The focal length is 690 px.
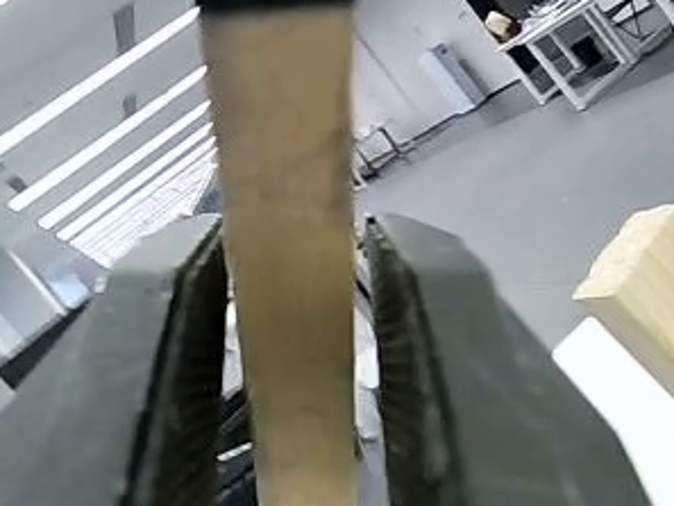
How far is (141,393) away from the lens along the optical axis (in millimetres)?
67

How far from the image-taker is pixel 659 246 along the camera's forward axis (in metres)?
0.195

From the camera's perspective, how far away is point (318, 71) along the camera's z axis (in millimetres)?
60

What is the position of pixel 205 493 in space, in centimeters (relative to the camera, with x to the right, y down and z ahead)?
(-1.6, 3.0, 8.8)

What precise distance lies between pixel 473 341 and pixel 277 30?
39 mm

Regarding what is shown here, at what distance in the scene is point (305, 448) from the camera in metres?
0.084

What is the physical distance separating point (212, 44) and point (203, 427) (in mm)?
47

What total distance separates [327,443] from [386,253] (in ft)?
0.080

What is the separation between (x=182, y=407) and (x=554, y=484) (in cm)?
3.7

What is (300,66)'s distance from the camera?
0.195 feet

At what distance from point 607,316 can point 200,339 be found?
0.150m

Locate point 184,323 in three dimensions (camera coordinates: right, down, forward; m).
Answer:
(-0.017, 0.008, 0.076)

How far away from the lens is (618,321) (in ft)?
0.645

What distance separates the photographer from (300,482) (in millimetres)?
90

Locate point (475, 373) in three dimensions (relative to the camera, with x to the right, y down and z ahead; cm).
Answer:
(1.4, 1.2, 7.2)

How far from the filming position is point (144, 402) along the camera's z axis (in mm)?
66

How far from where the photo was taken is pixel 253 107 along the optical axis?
2.40 inches
